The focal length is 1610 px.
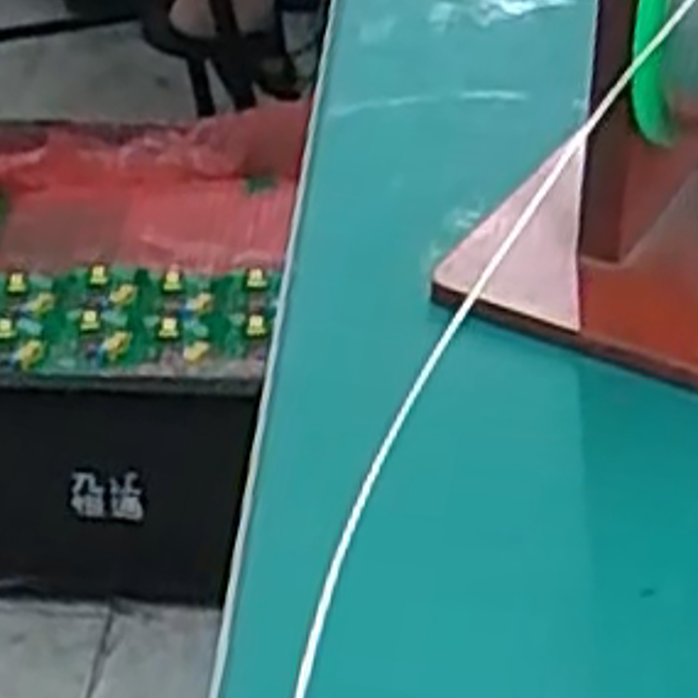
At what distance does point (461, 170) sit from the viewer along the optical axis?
15.27 inches

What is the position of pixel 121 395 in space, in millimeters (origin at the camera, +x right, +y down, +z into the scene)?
(-164, 33, 1154)

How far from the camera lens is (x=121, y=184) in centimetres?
140.3

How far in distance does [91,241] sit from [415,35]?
1042 millimetres

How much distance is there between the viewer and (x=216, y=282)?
128.4cm

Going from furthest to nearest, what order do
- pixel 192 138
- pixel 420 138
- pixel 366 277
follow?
pixel 192 138 > pixel 420 138 > pixel 366 277

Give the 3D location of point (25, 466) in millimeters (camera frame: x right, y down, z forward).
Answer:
(-244, 89, 1208)

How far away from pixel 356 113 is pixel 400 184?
1.25 inches

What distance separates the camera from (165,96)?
1976 millimetres

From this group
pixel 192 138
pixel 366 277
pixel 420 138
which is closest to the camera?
pixel 366 277

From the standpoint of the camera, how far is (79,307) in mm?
1275

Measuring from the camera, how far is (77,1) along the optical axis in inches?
79.09

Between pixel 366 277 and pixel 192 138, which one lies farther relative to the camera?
pixel 192 138

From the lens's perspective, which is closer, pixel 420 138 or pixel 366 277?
pixel 366 277

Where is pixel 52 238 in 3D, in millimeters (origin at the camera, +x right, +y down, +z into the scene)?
(-271, -101, 1462)

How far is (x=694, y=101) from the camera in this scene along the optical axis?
31.2 cm

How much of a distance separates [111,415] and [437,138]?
785 millimetres

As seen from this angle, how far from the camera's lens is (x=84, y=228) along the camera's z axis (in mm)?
1453

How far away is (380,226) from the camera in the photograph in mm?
373

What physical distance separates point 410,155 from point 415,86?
0.032 meters

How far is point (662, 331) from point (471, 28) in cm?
13.8

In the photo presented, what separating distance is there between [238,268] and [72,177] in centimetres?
20.9
